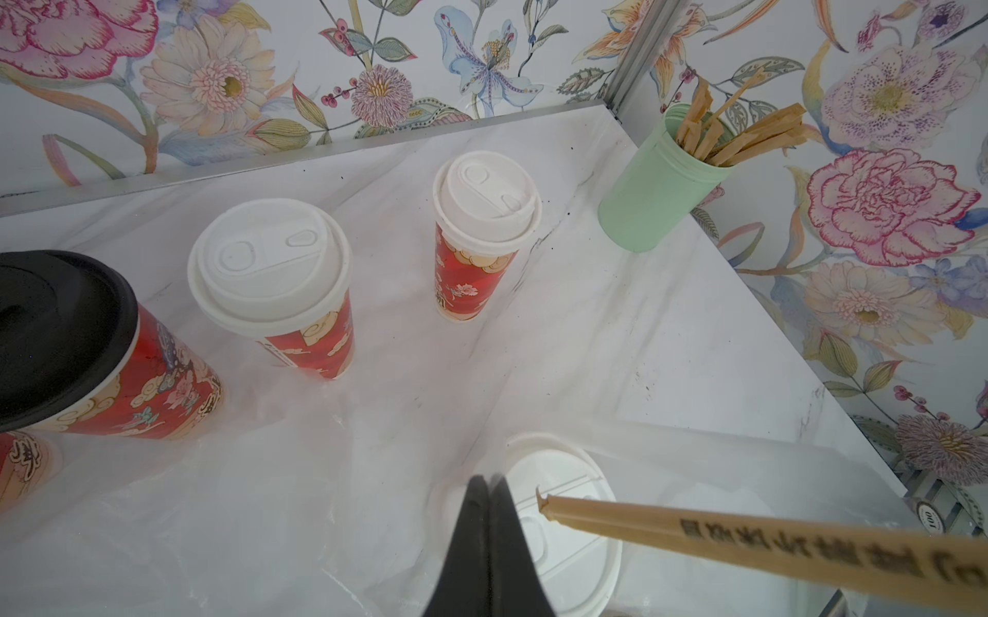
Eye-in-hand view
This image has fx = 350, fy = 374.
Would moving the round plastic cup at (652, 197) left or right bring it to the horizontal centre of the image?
Left
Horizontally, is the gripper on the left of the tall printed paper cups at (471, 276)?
No
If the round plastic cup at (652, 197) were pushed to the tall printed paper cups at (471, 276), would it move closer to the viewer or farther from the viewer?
Closer
